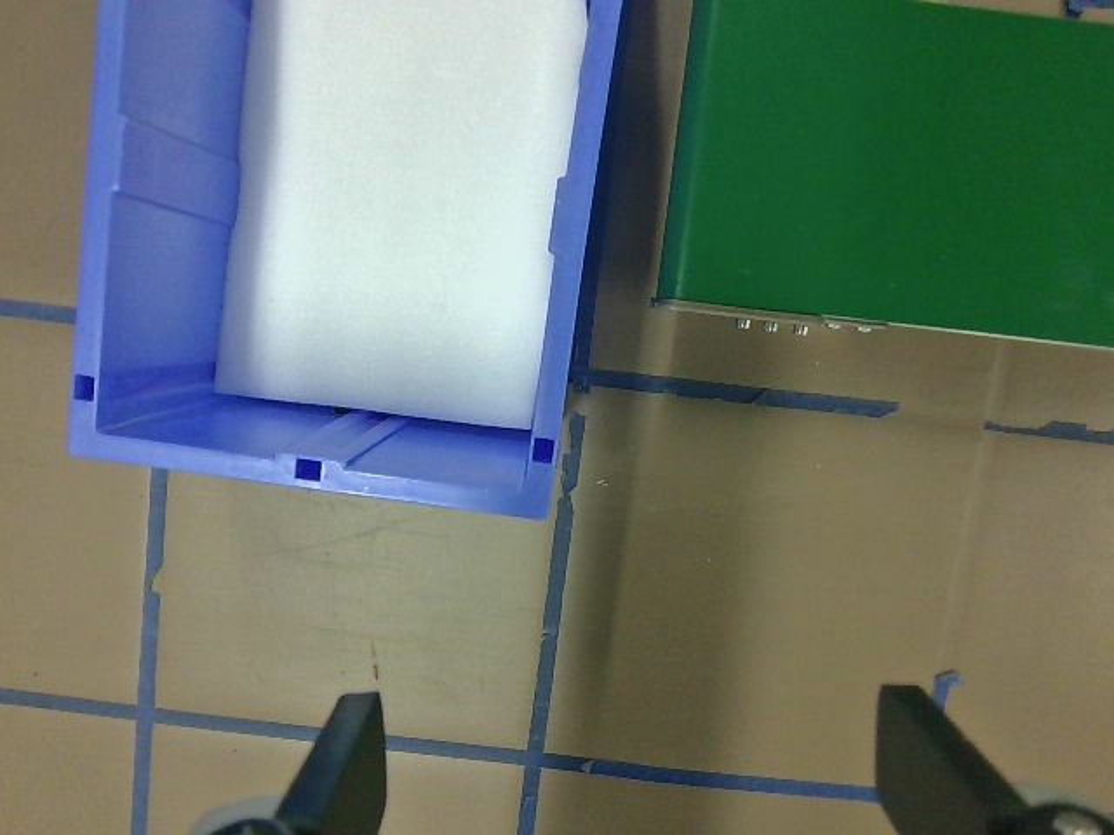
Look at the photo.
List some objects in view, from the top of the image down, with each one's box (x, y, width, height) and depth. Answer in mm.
white foam sheet: [216, 0, 371, 428], 420 mm
blue plastic bin: [70, 0, 553, 518], 353 mm
green box: [660, 0, 454, 346], 379 mm

